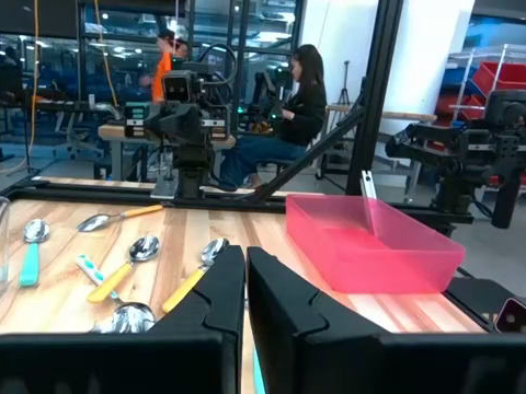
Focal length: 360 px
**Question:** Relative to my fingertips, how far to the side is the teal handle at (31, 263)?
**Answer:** 252 mm to the left

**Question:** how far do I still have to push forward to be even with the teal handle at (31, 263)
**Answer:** 316 mm

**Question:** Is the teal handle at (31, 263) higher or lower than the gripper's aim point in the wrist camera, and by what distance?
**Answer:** 184 mm down

